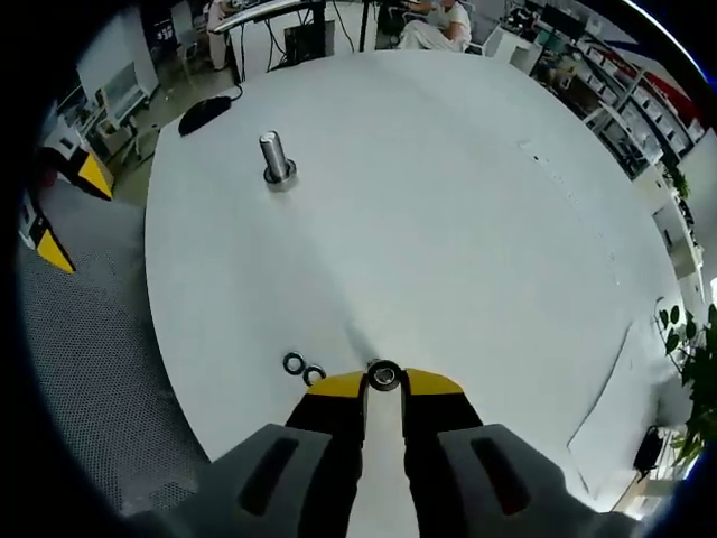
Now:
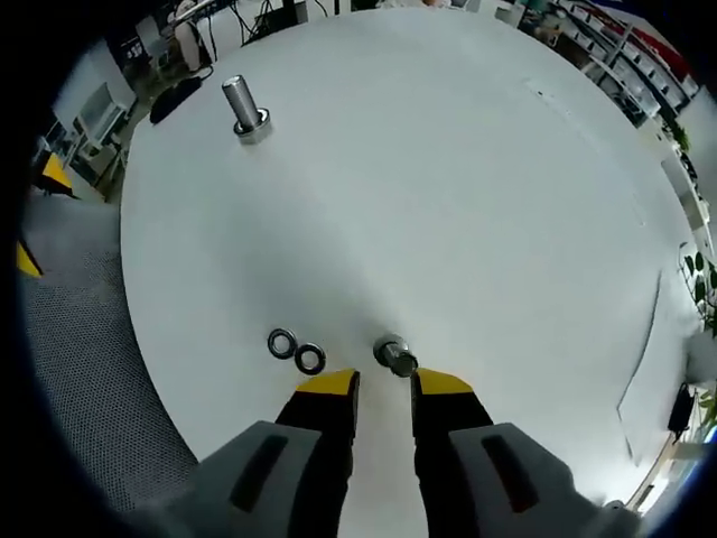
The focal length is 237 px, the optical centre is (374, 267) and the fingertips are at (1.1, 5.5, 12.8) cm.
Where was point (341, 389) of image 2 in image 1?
[351, 392]
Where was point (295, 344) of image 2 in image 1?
[304, 365]
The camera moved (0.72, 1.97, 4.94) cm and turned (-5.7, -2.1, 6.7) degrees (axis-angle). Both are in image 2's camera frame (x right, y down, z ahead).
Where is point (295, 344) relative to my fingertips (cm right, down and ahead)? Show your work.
Same point in image 1: (304, 365)
Lens distortion: small
Without the rotation = (304, 365) rotated by (5.7, 2.1, -6.7) degrees = (326, 344)
Parallax in x = 326 - 295 = 31 px
Pixels from centre = 326 - 374 = -48 px
Depth = (focal length * move right - pixels from centre * move ahead) / parallax = (237 * 0.72 - (-48) * 4.94) / 31 = (170.64 - (-237.12)) / 31 = 407.76 / 31 = 13.2 cm
Right of the camera: about -4.8 cm
Down from the camera: about 4.6 cm
From the fingertips = (right, down, depth) - fingertips = (-4.8, 4.6, 13.2) - (1.1, 5.5, 12.8) = (-5.9, -0.9, 0.4) cm
Would the fingertips close on that exact spot? no
